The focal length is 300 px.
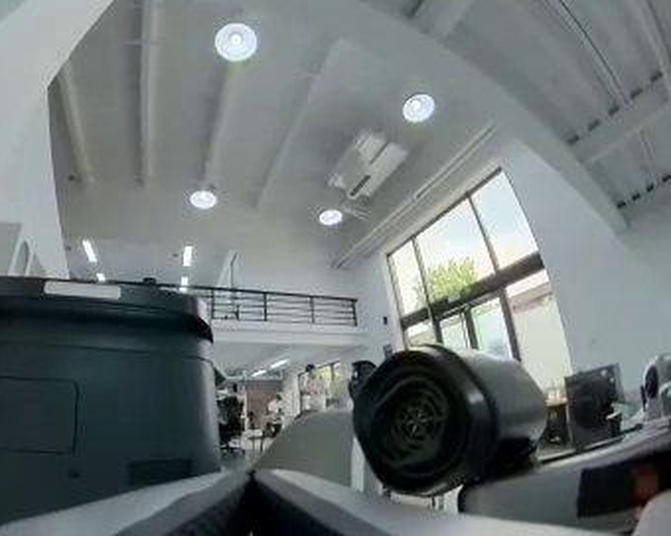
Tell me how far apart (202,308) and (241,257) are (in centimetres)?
558.4

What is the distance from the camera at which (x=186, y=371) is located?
46.8 cm

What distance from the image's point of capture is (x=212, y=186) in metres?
5.37

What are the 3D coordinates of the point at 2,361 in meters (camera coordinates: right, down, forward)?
(-0.518, 0.127, 0.266)

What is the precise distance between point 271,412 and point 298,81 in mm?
5680

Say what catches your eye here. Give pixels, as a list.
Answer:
- hair dryer (441, 414)

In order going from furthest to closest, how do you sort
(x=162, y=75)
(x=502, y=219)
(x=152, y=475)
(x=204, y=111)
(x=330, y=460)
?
1. (x=502, y=219)
2. (x=204, y=111)
3. (x=162, y=75)
4. (x=330, y=460)
5. (x=152, y=475)

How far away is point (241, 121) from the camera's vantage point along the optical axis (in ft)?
15.40

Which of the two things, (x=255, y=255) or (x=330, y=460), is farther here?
(x=255, y=255)

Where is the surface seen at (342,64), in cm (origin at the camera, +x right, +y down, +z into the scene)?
(24.3, -297.1, 418.5)

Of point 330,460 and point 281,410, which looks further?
point 281,410

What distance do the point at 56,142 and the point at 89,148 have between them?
0.62 meters

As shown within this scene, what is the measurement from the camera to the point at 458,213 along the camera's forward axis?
223.86 inches

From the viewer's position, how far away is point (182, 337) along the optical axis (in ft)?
1.61

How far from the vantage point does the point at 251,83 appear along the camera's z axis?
13.777 ft

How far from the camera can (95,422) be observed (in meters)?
0.32

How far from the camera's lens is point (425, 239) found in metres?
6.22

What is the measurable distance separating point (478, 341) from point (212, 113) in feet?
19.11
